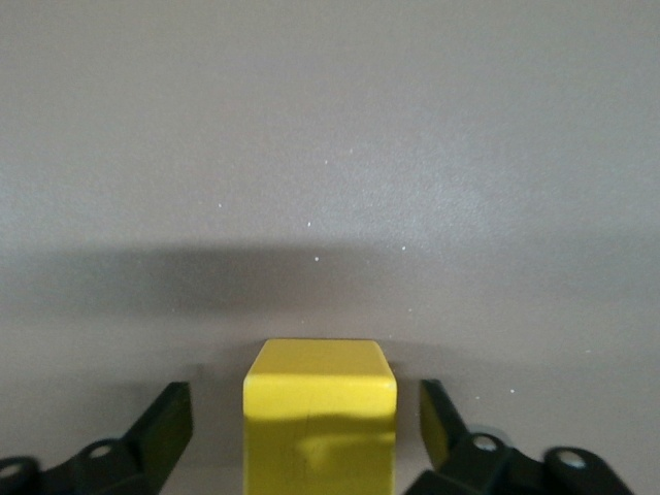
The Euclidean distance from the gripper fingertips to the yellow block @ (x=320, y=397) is 3 centimetres.
